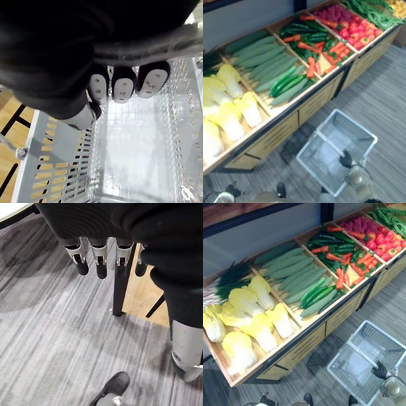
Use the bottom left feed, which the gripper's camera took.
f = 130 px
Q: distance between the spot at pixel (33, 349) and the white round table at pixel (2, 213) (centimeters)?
about 53.6 cm

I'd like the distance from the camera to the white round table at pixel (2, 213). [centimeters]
about 45.7 cm

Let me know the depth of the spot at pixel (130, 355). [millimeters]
about 570 mm

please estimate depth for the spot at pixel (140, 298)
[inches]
about 17.6 in

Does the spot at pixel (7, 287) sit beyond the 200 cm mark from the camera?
no

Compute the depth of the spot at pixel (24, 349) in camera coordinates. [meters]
about 0.634 m

